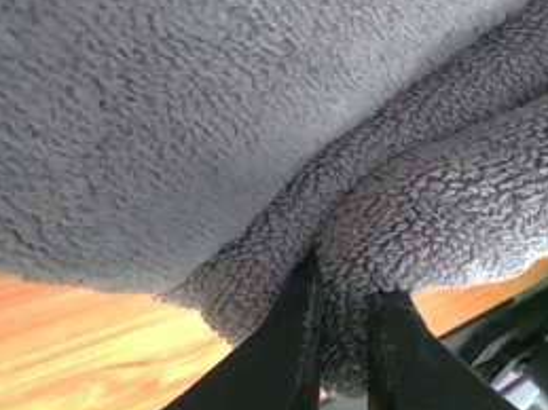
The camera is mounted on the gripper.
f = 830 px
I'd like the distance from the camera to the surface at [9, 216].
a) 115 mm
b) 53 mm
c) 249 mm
a)
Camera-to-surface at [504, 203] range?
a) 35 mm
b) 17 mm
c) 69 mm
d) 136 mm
d)
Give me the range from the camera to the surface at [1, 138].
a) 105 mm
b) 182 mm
a)
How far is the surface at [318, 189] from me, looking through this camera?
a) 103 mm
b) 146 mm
b)
